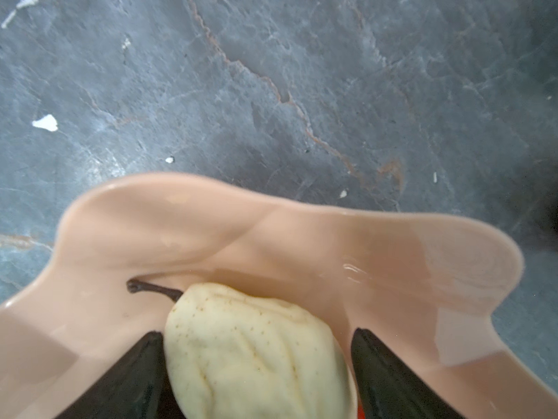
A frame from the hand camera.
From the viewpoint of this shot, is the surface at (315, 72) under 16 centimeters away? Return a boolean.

true

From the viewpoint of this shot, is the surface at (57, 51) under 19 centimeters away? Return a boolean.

true

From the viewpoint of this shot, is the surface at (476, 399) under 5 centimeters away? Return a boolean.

false

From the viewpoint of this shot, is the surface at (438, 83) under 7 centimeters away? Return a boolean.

false

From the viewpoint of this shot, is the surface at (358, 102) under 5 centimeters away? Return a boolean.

false

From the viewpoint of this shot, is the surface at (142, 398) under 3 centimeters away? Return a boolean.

false

